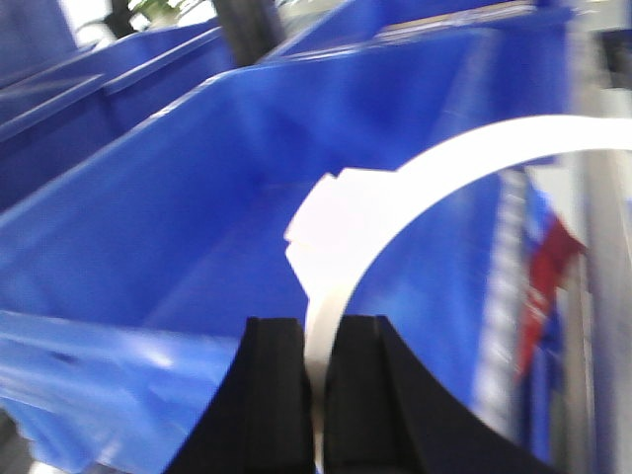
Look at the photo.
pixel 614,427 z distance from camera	321 millimeters
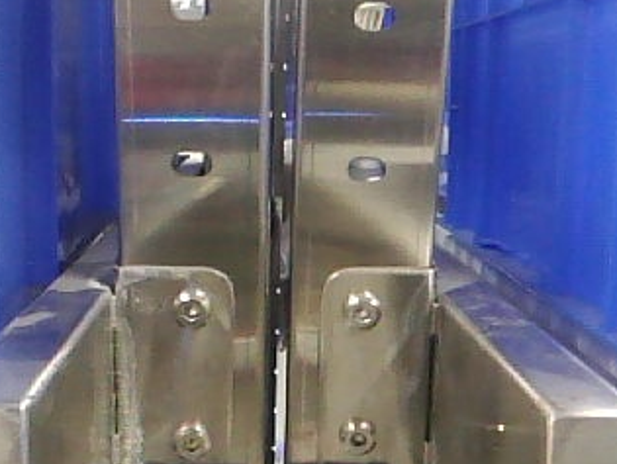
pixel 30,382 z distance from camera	216 millimeters
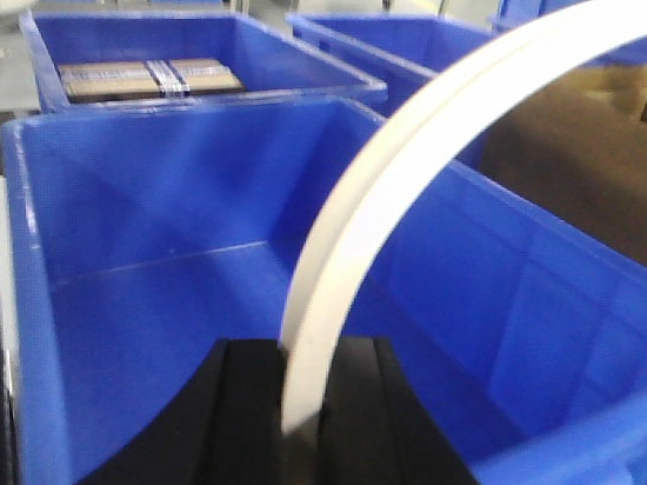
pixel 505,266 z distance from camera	442 millimeters
